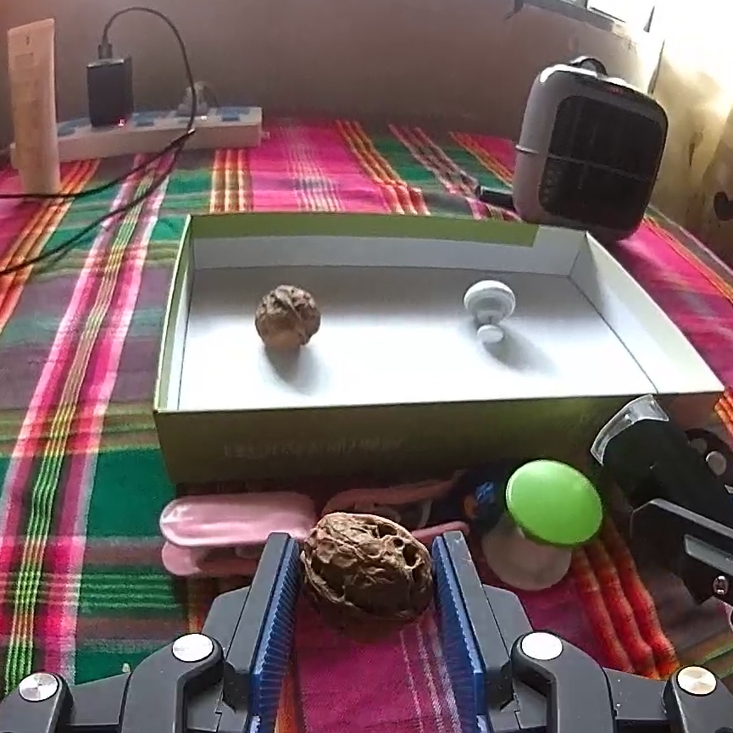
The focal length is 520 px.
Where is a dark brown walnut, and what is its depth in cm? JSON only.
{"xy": [286, 313], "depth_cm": 21.3}
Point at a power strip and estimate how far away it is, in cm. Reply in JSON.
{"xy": [230, 126], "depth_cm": 41.1}
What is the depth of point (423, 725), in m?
0.127
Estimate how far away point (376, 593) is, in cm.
10.2
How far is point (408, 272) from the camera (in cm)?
28.8
